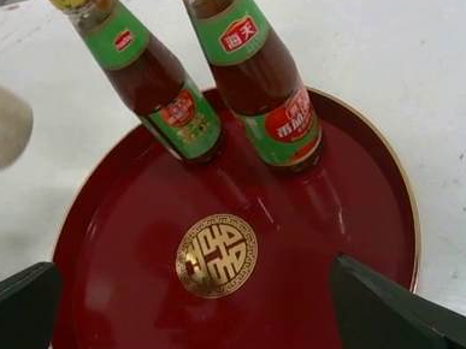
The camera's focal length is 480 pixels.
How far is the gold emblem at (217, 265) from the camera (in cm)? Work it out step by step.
Physical size ~ 6.9 cm
Opposite edges: (217, 214), (217, 297)
Size in pixels = 297 - 214 = 83 px
Depth = focal length * physical size / size in pixels = 480 * 6.9 / 83 = 39.9 cm
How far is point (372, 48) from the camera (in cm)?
39.8
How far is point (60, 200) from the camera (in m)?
0.49
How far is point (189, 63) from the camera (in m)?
0.49
